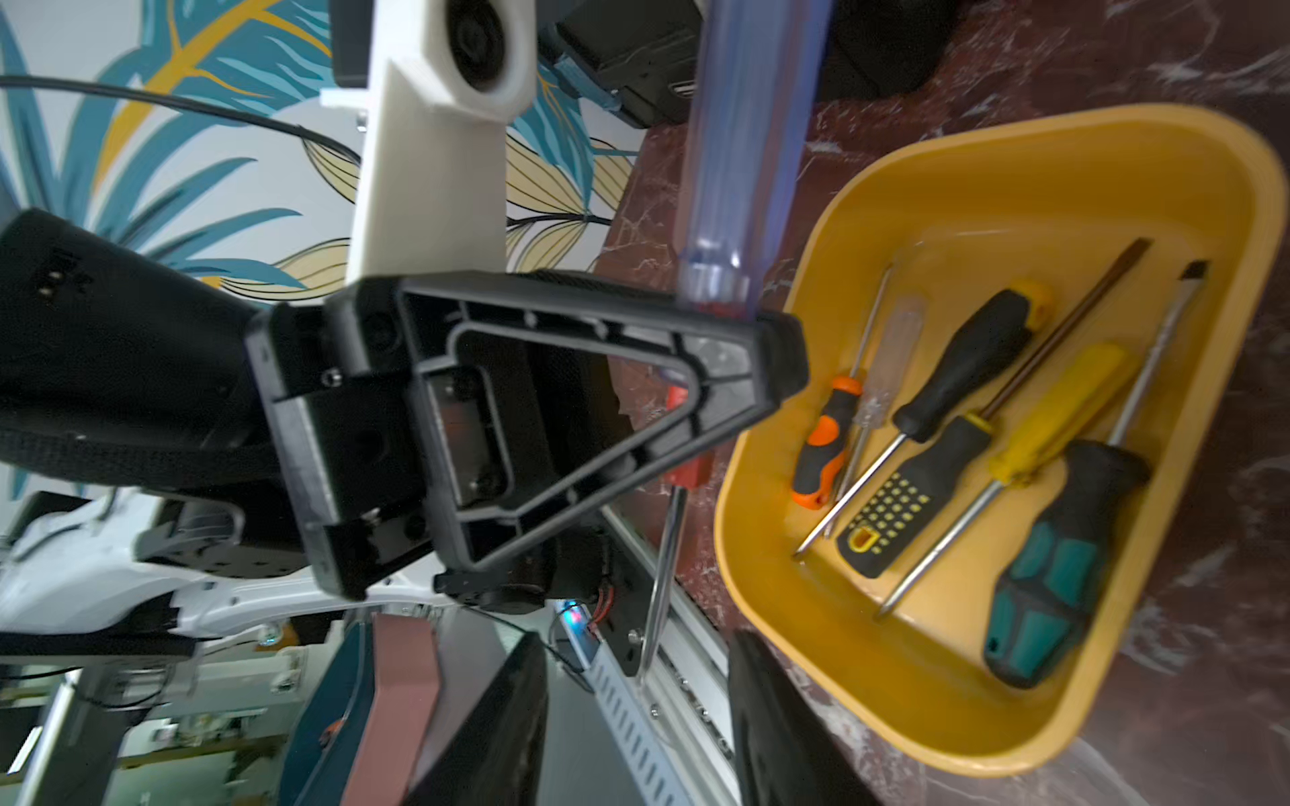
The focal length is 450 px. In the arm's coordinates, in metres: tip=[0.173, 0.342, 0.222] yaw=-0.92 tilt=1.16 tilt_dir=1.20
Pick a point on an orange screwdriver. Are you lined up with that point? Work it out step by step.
Orange screwdriver: pixel (817, 474)
Where the gripper would land if lowered straight down: (973, 640)
Offset right in the image ≈ -0.052 m
Offset up in the image ≈ 0.082 m
Image right, in the arm's axes = (cos(yaw), sin(yaw)) = (cos(-0.92), sin(-0.92)) = (0.606, -0.796)
Image up, in the arm's axes = (-sin(yaw), cos(yaw)) = (0.796, 0.606)
Move = offset right * image right + offset up * image up = -0.052 * (0.606, -0.796) + 0.082 * (0.796, 0.606) = (0.034, 0.091) m
Goal = tip + move = (0.173, 0.342) + (0.034, 0.091) = (0.207, 0.433) m
Distance to move = sqrt(0.034^2 + 0.091^2) = 0.097 m
Lined up (within 0.02 m)? 0.097 >= 0.02, so no
